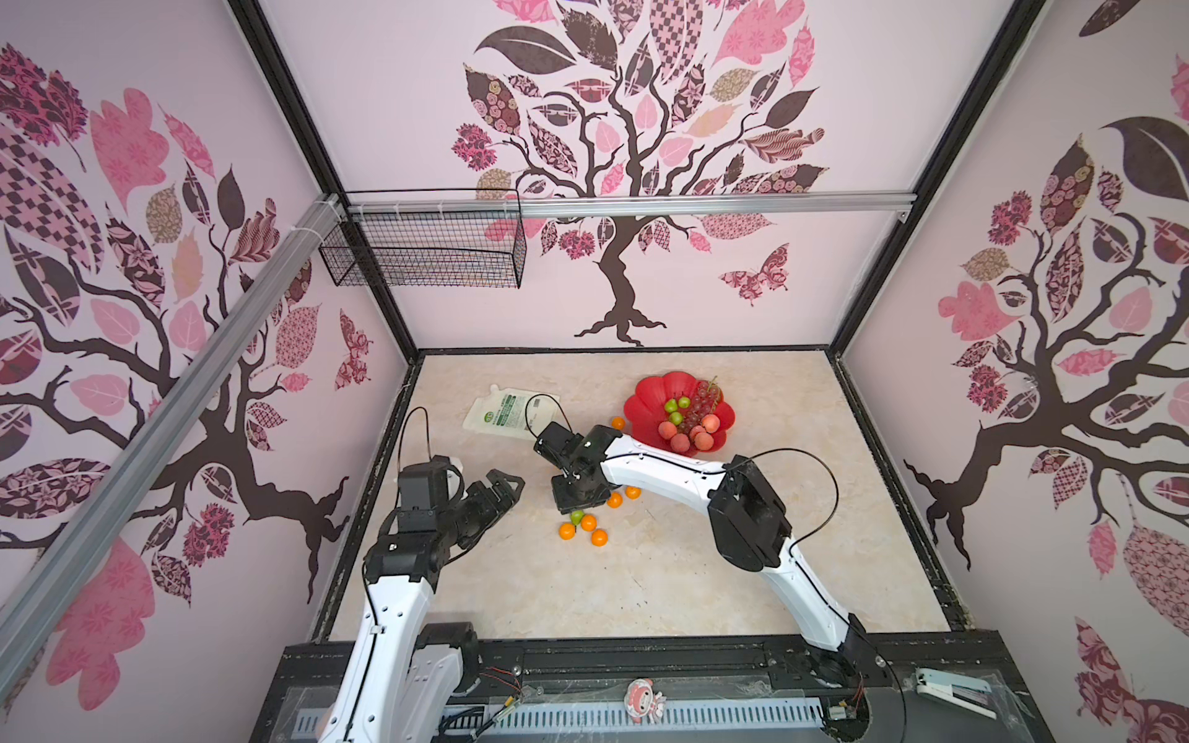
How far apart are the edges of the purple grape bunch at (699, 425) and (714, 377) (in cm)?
12.5
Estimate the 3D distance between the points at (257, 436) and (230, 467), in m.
0.070
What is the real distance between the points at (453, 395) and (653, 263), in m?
0.597
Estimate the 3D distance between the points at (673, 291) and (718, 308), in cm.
13.5
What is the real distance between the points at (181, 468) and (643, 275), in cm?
92.0
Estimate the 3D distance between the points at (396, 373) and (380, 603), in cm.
83.9
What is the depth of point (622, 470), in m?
0.643
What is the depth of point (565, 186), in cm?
92.7
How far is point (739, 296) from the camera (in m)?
1.172
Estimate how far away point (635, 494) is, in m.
0.948
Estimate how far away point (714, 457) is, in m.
0.998
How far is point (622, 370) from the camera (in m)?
1.199
